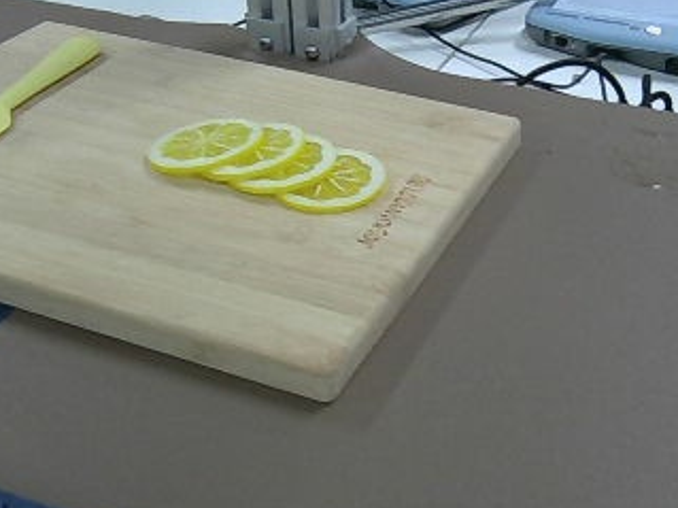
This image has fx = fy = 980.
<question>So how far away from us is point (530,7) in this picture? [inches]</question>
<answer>40.0 inches</answer>
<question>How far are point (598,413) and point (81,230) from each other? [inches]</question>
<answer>9.7 inches</answer>
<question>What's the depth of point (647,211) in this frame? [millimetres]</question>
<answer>498 millimetres</answer>
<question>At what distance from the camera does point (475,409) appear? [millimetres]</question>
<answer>382 millimetres</answer>
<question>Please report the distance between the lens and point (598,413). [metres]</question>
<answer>0.377 metres</answer>
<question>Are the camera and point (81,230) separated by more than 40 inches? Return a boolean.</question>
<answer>False</answer>
